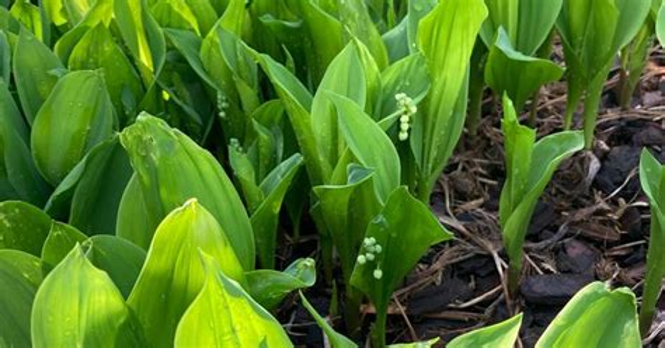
How far does the camera sit from the clump of leaves located at (526,180), in centimetres?
=> ~139 cm.
